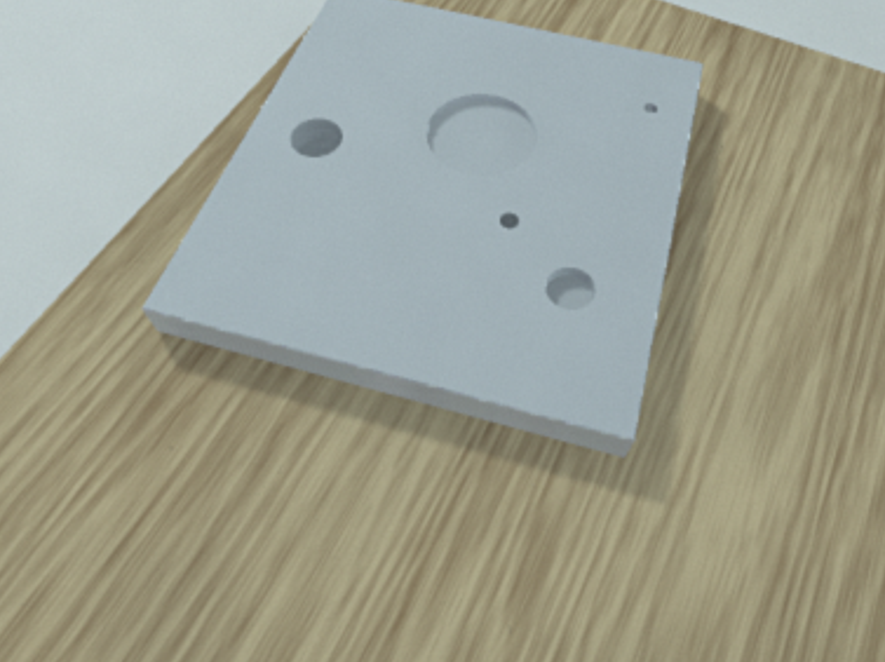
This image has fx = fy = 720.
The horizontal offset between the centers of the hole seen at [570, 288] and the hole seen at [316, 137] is 4.4 in.
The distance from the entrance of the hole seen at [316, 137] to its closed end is 0.4 in.
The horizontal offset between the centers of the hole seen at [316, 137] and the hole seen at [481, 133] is 2.4 in.
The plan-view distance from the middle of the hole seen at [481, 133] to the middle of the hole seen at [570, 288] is 2.9 in.
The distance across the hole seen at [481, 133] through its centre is 1.6 in.
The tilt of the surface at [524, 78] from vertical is 90°.
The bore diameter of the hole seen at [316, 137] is 0.8 in.
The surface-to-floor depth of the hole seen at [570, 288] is 0.2 in.
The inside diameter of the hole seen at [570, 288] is 0.7 in.
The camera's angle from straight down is 29°.
